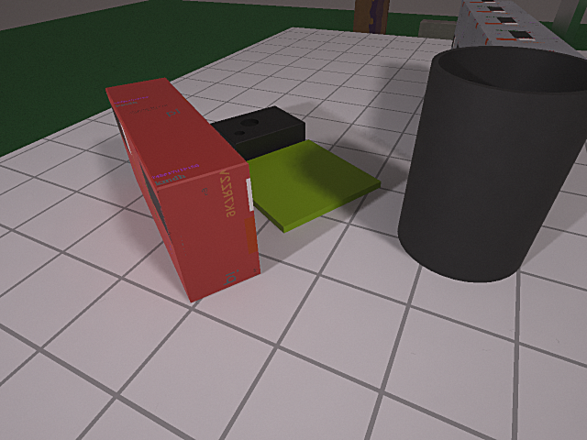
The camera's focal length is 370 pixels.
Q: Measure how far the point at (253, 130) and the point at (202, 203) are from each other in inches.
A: 7
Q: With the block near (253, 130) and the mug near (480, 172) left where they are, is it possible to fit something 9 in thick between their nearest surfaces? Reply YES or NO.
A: NO
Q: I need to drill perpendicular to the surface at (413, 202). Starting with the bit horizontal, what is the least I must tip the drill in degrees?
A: 0
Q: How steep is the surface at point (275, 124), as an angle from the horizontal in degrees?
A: 0
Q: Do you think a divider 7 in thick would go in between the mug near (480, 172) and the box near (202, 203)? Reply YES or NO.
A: NO
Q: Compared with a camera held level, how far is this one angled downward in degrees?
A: 39
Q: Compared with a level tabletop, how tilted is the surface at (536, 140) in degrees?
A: 90
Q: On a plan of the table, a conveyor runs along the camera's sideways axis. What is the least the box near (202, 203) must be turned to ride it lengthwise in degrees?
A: 60
